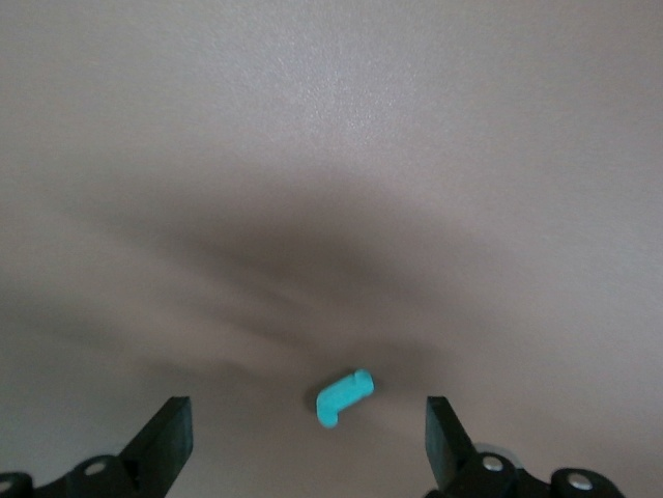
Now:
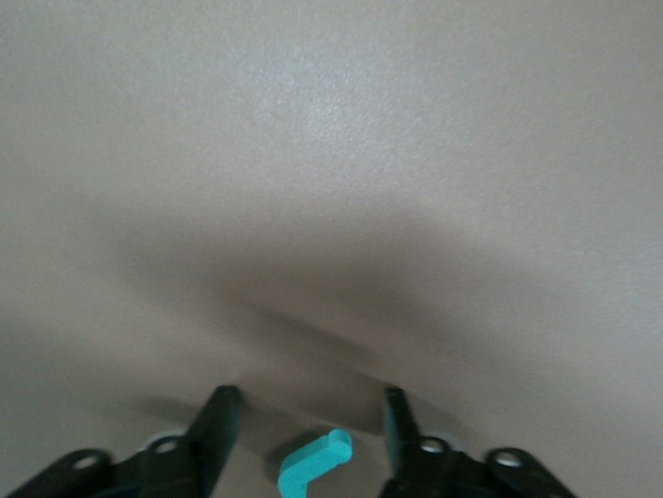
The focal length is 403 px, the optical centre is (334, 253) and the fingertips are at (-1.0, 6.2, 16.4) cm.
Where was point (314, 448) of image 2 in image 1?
[343, 382]
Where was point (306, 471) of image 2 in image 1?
[337, 400]
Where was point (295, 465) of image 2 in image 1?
[329, 395]
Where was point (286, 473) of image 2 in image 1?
[322, 402]
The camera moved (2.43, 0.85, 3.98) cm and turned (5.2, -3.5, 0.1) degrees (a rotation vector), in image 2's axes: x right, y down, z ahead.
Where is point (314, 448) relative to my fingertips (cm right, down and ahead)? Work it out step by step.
Match in image 1: (343, 382)
Lens distortion: small
Without the rotation = (343, 382) rotated by (-5.2, 3.5, -0.1) degrees = (369, 424)
Parallax in x = 369 - 314 = 55 px
Pixels from centre = 369 - 334 = 35 px
Depth = (focal length × move right - pixels from centre × move ahead) / parallax = (403 × 2.43 - 35 × 3.98) / 55 = (979.29 - 139.3) / 55 = 839.99 / 55 = 15.3 cm
Right of the camera = (x - centre x) × depth / focal length = (314 - 334) × 15.3 / 403 = -0.8 cm
Down from the camera = (y - centre y) × depth / focal length = (448 - 253) × 15.3 / 403 = 7.4 cm
From the fingertips = (right, down, depth) - fingertips = (-0.8, 7.4, 15.3) - (-1.0, 6.2, 16.4) = (0.2, 1.2, -1.1) cm
Between the fingers? maybe
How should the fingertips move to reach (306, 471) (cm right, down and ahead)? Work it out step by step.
Match in image 1: (337, 400)
Lens distortion: small
Without the rotation = (337, 400) rotated by (-5.2, 3.5, -0.1) degrees = (363, 443)
Parallax in x = 363 - 306 = 57 px
Pixels from centre = 363 - 334 = 29 px
Depth = (focal length × move right - pixels from centre × move ahead) / parallax = (403 × 2.43 - 29 × 3.98) / 57 = (979.29 - 115.42) / 57 = 863.87 / 57 = 15.2 cm
Right of the camera = (x - centre x) × depth / focal length = (306 - 334) × 15.2 / 403 = -1.1 cm
Down from the camera = (y - centre y) × depth / focal length = (471 - 253) × 15.2 / 403 = 8.2 cm
From the fingertips = (right, down, depth) - fingertips = (-1.1, 8.2, 15.2) - (-1.0, 6.2, 16.4) = (-0.1, 2.0, -1.2) cm
Between the fingers? no
